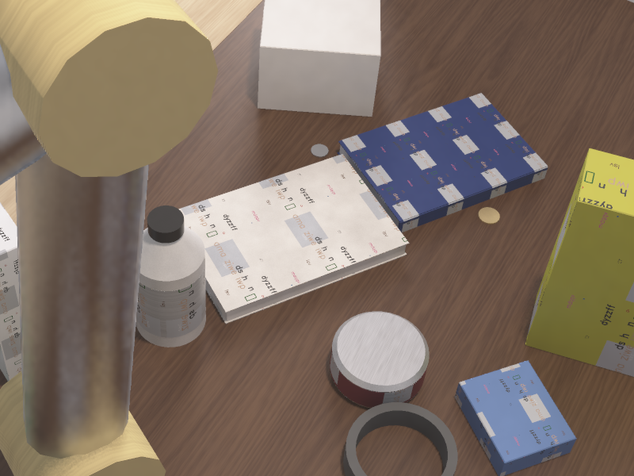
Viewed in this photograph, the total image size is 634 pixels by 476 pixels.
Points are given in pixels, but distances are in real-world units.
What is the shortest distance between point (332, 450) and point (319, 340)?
0.11 m

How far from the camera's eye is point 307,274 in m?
1.03

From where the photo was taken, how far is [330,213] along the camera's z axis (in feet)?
3.54

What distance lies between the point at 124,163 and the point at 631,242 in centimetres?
48.8

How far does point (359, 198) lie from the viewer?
1093 millimetres

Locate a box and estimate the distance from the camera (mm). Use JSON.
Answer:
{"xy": [514, 418], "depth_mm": 931}

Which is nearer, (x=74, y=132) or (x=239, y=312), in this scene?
(x=74, y=132)

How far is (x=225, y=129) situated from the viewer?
1170mm

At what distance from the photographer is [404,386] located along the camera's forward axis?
936 millimetres

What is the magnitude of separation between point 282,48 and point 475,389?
40.9cm

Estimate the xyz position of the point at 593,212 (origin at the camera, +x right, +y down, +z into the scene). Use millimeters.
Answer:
(218, -20, 867)

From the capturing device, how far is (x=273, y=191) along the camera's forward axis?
1091mm

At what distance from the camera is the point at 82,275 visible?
60.3cm

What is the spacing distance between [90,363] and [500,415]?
40.5 cm

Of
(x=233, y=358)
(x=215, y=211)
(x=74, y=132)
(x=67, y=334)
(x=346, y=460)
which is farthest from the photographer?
(x=215, y=211)

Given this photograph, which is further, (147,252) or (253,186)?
(253,186)

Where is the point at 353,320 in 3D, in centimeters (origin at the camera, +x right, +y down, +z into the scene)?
(3.3, 7.3, 97.4)

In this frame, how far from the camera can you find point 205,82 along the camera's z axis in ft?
1.73
